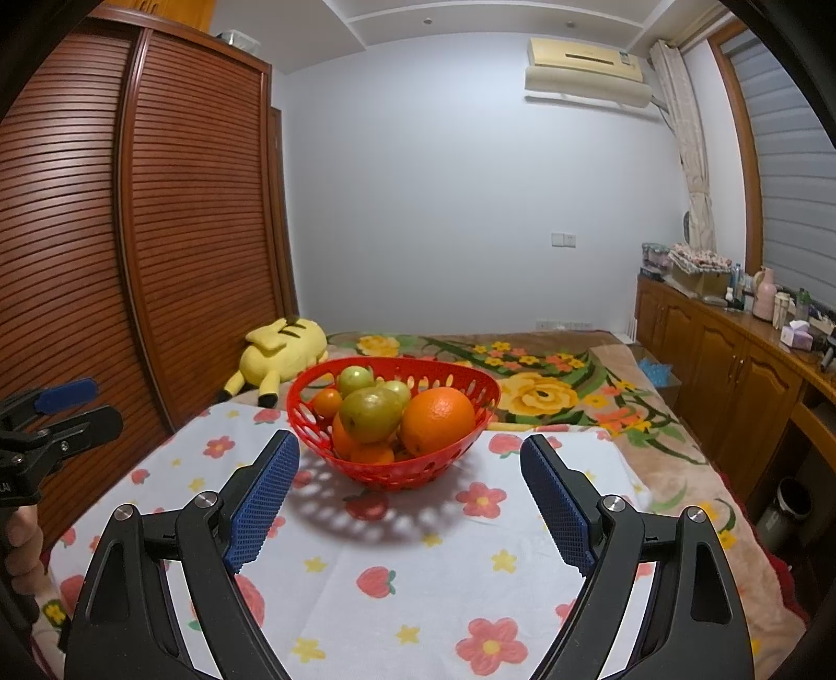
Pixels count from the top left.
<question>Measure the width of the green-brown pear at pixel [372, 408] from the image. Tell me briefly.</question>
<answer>64 millimeters wide.</answer>
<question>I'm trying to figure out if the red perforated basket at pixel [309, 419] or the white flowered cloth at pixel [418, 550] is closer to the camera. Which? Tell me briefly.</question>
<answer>The white flowered cloth, by the look of it.</answer>
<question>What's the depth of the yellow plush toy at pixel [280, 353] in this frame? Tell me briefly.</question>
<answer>Around 1062 millimeters.</answer>
